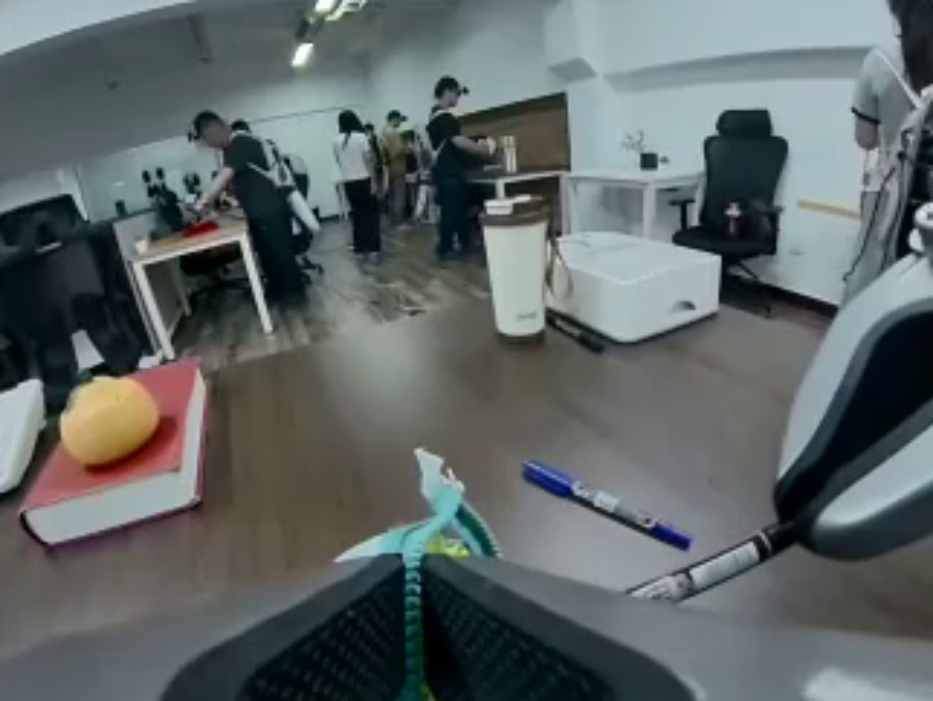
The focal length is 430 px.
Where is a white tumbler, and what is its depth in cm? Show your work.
Location: (517, 230)
Edges: (515, 198), (515, 340)
Span in pixels = 340 - 198 = 142 px
True span ≈ 18.7 cm
Depth = focal length · true span / span in pixels = 430 · 18.7 / 142 = 56.6 cm
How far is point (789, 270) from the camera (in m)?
2.16
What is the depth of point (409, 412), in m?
0.47
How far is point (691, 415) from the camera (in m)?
0.39
